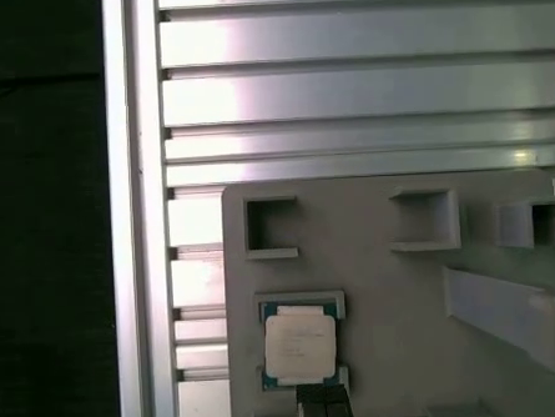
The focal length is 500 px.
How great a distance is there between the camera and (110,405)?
115.8 cm

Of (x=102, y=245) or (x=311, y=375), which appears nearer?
(x=311, y=375)

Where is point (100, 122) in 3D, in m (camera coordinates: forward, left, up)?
(1.196, 0.424, 0.205)

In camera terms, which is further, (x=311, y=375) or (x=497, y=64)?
(x=497, y=64)

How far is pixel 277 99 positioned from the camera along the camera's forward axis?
1.087ft

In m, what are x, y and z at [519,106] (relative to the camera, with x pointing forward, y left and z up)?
(0.328, -0.163, 0.069)

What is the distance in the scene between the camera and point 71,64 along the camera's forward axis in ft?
3.92

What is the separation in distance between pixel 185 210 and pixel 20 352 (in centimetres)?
105.2

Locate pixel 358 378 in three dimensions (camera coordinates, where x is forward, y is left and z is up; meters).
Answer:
(0.316, -0.052, -0.110)

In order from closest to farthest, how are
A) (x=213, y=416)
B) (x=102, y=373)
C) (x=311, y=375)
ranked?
(x=311, y=375)
(x=213, y=416)
(x=102, y=373)

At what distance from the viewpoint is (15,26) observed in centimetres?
120.5

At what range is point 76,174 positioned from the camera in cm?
119.0

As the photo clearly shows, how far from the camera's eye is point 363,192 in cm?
32.2

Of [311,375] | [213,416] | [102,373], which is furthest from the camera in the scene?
[102,373]

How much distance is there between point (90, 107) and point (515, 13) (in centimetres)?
106.6

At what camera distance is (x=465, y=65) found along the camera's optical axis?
33.0 cm

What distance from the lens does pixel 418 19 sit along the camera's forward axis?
331 mm

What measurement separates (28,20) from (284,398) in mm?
1221

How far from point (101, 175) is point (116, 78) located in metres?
0.91

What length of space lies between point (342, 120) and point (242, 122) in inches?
2.63

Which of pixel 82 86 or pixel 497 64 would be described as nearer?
pixel 497 64

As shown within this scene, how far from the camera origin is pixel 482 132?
328 mm

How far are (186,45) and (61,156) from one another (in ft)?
3.19
